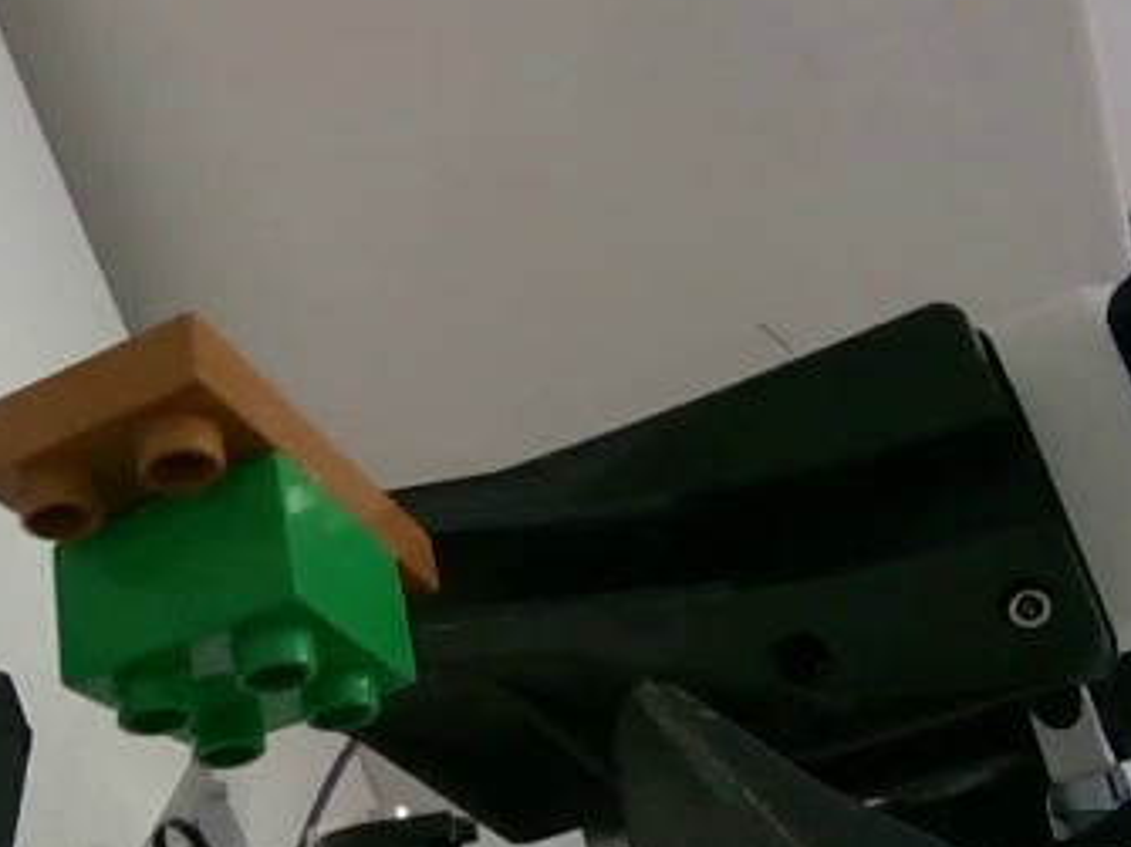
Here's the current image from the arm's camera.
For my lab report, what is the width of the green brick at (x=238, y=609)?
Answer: 0.042 meters.
